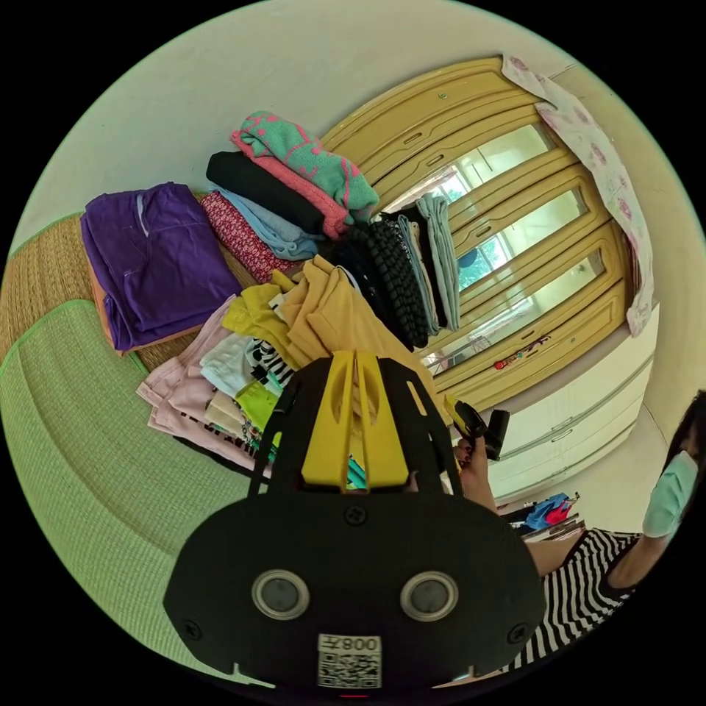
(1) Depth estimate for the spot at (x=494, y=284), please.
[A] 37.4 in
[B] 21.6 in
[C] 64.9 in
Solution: A
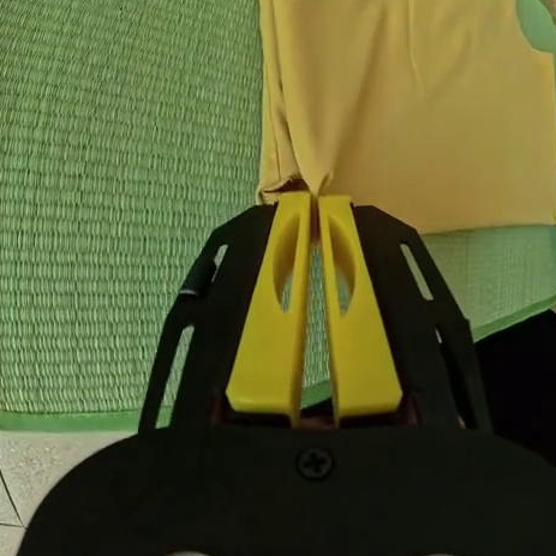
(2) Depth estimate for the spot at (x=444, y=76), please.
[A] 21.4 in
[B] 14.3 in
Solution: B
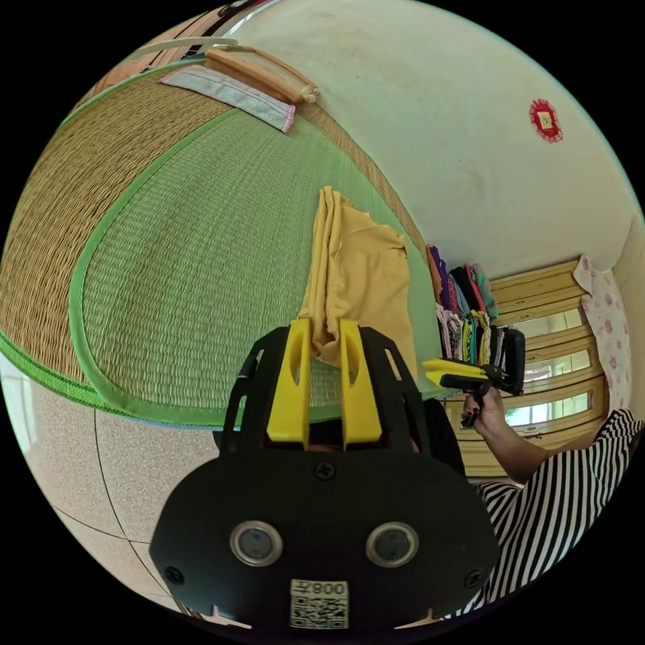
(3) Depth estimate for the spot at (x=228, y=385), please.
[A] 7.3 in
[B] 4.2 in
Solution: A
